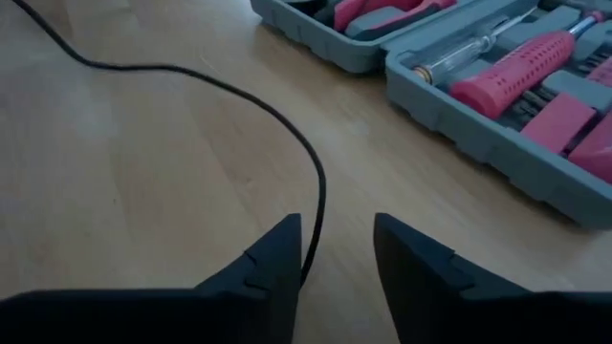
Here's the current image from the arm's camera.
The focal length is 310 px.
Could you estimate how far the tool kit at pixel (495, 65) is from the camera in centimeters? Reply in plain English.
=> Close to 16 cm.
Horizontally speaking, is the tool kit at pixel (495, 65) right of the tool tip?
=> Yep.
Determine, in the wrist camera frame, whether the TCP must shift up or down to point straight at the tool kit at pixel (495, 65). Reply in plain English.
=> Direction: up.
